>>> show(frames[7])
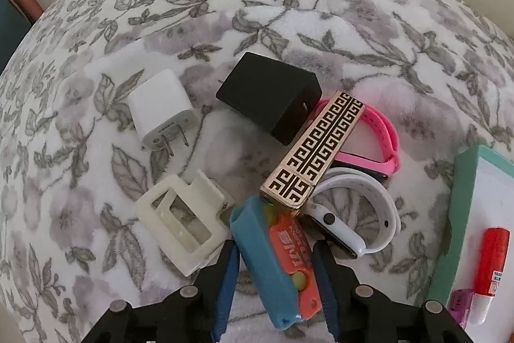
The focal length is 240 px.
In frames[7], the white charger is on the left.
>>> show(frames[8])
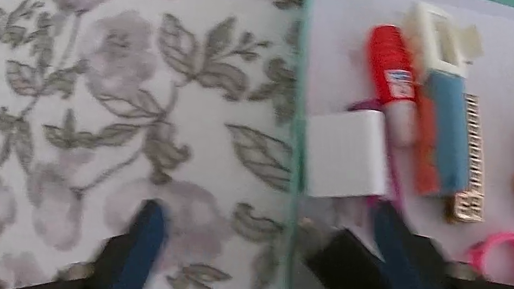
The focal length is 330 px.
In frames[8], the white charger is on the right.
